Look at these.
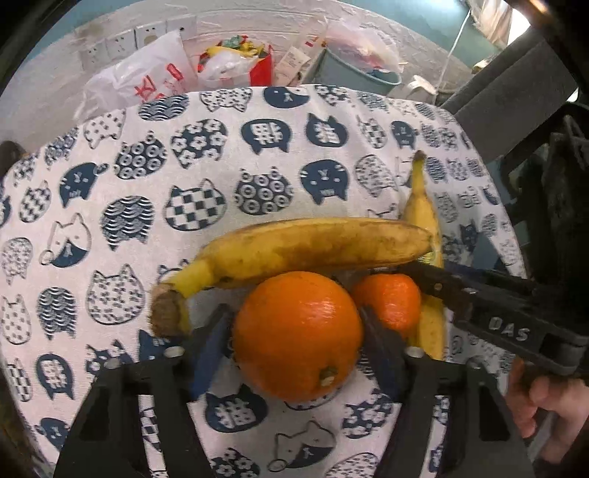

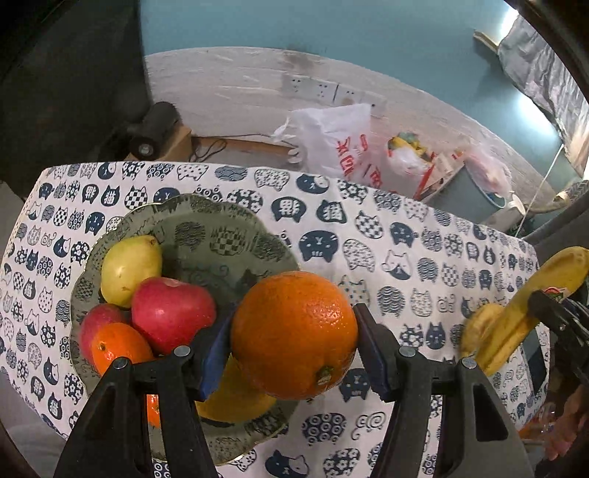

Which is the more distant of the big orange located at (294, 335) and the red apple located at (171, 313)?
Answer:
red apple
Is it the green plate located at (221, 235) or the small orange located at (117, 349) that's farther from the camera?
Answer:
green plate
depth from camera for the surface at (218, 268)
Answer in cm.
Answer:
22.4
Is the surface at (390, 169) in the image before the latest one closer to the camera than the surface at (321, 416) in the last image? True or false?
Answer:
False
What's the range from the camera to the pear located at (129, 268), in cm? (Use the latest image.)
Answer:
15.8
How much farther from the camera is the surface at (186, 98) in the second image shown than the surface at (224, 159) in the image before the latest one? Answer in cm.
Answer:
46.6
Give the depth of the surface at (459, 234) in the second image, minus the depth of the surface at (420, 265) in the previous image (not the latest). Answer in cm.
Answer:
15.5
